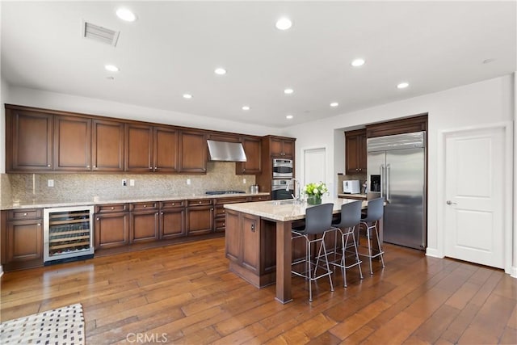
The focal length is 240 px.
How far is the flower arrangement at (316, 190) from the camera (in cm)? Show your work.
Edges: (304, 190), (327, 188)
Real size ≈ 33.6 cm
Apparent size = √((327 − 304)² + (190 − 188)²) = 23 px
Distance = focal length × real size ÷ apparent size = 240 × 33.6 ÷ 23 = 350.6 cm
